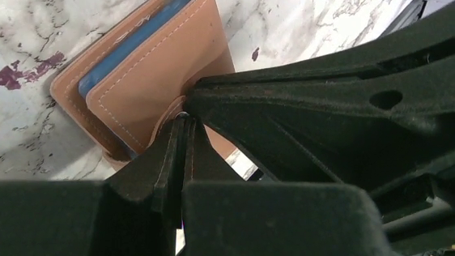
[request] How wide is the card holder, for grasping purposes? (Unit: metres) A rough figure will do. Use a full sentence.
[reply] The width across the card holder works out to 0.04 meters.
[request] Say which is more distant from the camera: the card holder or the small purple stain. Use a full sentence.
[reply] Of the card holder and the small purple stain, the one with the larger depth is the card holder.
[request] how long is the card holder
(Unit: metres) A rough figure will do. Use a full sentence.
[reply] The length of the card holder is about 0.07 meters.
